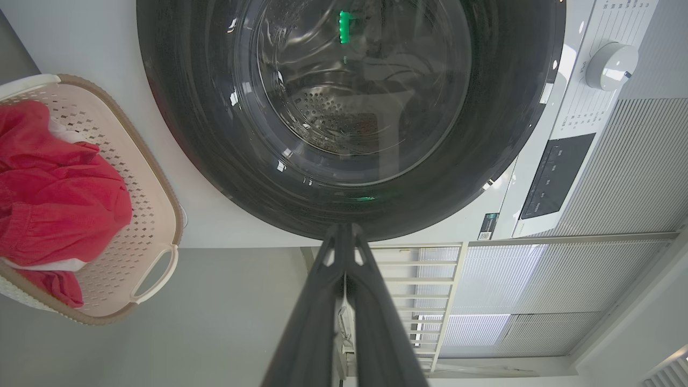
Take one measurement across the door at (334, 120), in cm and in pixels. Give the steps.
Real size ≈ 48.5 cm
Endpoints: (165, 120), (537, 120)
Apparent size = 537 − 165 = 372 px
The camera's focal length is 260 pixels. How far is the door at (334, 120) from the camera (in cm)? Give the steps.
Depth = focal length × real size ÷ apparent size = 260 × 48.5 ÷ 372 = 33.9 cm
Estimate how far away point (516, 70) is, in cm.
29.4
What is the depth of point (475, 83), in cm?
32.2
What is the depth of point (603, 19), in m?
0.288
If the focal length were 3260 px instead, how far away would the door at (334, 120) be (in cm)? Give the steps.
Depth = focal length × real size ÷ apparent size = 3260 × 48.5 ÷ 372 = 425.0 cm
